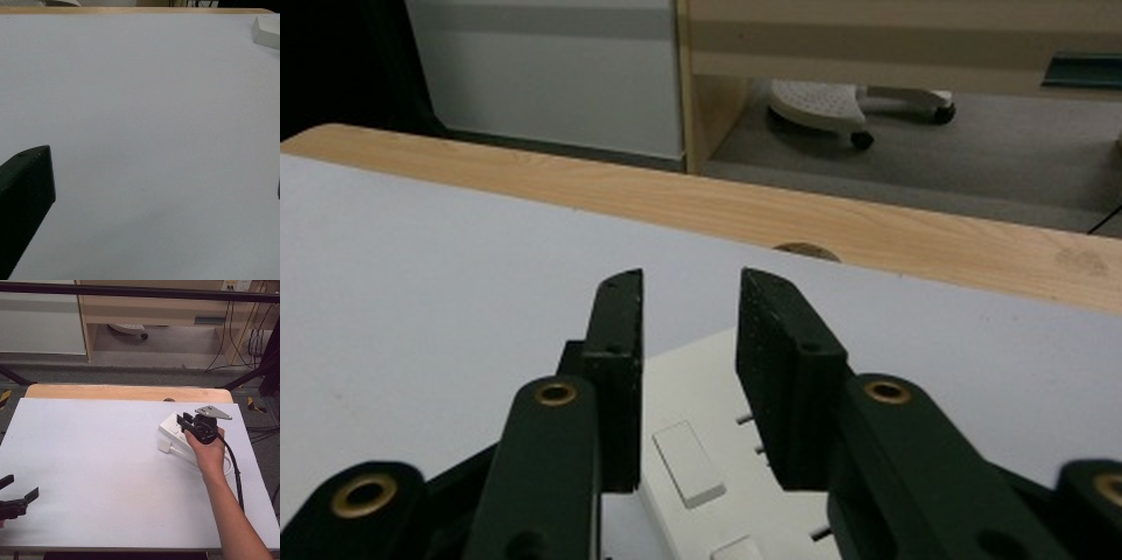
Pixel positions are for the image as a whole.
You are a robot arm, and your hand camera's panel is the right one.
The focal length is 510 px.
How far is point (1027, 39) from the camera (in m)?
1.039
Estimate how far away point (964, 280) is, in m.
0.288
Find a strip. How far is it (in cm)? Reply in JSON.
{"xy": [692, 467], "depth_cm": 16.7}
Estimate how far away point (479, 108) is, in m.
1.630
